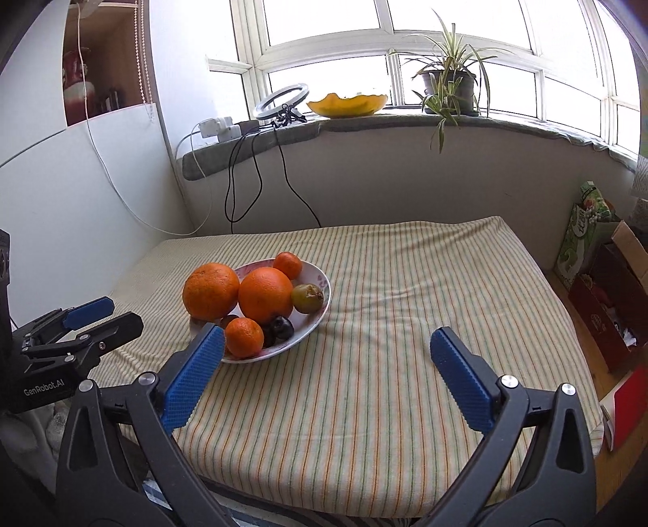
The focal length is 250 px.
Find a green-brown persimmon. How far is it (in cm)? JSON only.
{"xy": [307, 298], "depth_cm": 25.2}
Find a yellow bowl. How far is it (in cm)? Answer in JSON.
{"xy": [346, 104], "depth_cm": 46.9}
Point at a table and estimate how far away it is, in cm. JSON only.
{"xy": [405, 324], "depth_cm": 25.7}
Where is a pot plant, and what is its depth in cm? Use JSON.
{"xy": [447, 82], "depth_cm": 35.4}
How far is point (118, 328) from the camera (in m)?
0.11
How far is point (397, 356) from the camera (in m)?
0.23
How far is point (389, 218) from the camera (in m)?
0.59
